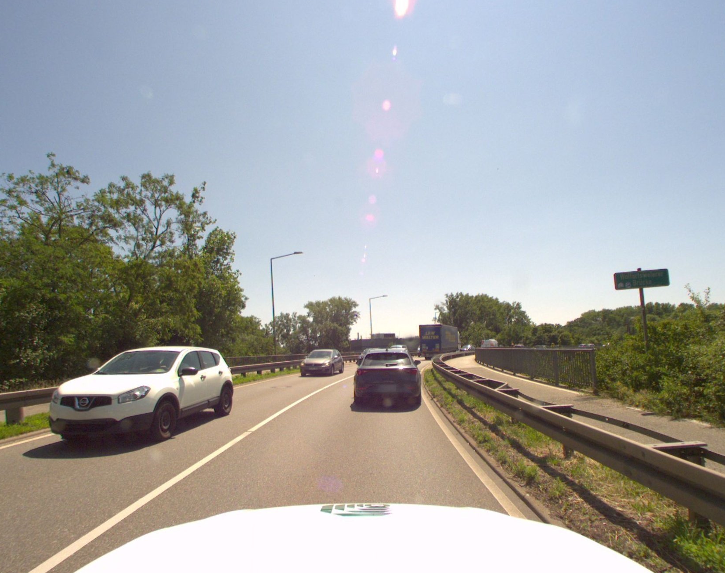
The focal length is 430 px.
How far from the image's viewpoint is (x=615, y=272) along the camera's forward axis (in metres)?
8.71

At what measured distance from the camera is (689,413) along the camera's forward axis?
6679 mm

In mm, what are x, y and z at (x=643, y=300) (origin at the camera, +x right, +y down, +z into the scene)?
(5541, 301, 8658)

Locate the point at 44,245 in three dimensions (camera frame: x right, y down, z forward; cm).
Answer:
(-1223, -150, 1625)

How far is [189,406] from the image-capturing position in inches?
299

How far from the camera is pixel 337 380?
19.3 metres

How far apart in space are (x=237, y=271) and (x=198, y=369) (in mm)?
18132

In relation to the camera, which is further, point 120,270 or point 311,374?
point 311,374

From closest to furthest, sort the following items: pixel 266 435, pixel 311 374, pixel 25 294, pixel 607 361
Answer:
pixel 266 435, pixel 607 361, pixel 25 294, pixel 311 374

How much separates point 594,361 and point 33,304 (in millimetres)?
17717

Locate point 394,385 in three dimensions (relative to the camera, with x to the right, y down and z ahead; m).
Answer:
(0.72, 2.29, 9.76)

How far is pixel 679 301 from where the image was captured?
28.4 ft

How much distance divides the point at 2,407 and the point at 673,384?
1156 cm

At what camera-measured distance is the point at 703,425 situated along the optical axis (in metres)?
5.93

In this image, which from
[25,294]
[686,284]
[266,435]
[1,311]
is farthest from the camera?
[25,294]

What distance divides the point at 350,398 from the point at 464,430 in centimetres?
588

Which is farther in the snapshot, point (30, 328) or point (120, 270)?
point (120, 270)

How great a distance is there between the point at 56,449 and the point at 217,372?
129 inches

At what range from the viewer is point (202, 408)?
8175mm

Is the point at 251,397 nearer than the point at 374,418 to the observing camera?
No

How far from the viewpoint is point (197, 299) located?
883 inches

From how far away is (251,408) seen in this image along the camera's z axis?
406 inches

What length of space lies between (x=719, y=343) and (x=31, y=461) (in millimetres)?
10049
